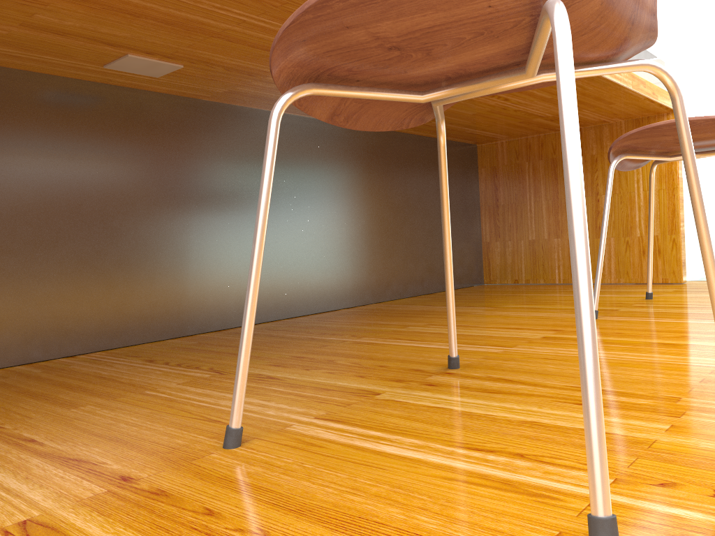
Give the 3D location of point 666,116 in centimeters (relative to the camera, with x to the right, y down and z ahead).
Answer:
(100, -49, 201)

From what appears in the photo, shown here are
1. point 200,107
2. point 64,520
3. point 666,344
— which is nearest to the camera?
point 64,520

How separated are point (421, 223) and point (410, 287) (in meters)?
0.23

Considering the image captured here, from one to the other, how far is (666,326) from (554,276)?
112cm

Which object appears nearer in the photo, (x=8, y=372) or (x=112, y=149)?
(x=8, y=372)

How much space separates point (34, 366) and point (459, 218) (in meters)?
1.60

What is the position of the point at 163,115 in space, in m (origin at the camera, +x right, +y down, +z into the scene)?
(-0.44, -0.35, 1.40)

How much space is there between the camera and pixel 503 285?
7.89 feet

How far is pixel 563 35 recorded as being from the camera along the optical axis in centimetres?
42

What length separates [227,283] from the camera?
153 centimetres

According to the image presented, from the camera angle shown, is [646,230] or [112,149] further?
[646,230]

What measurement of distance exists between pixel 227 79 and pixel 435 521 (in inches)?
44.2

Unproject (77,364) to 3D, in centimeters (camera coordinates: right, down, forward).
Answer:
(-52, 18, 114)

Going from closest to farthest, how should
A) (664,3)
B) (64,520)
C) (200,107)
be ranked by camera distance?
(64,520) → (200,107) → (664,3)

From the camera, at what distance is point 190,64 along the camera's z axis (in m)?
1.20

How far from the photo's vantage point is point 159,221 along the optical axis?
4.56 ft

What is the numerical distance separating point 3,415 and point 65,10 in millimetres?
579

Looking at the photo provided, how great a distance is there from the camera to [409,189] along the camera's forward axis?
6.93 feet

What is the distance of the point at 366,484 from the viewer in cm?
49

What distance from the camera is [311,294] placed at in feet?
5.73

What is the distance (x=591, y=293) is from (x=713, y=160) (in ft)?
6.48

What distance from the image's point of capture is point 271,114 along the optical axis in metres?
0.61

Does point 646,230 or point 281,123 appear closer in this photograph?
point 281,123
